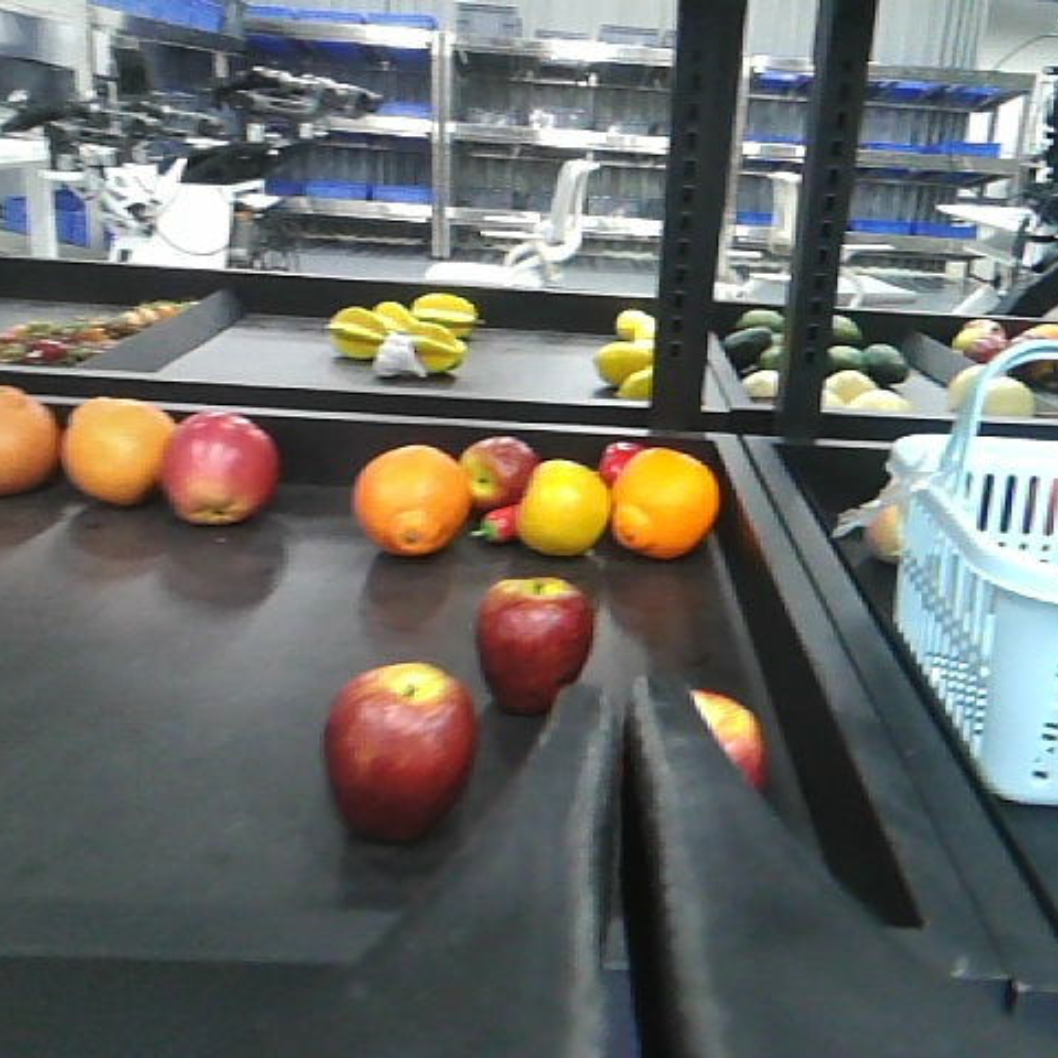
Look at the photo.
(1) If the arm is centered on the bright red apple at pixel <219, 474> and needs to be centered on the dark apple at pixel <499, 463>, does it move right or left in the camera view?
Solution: right
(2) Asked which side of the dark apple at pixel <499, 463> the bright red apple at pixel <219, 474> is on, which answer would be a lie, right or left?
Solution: right
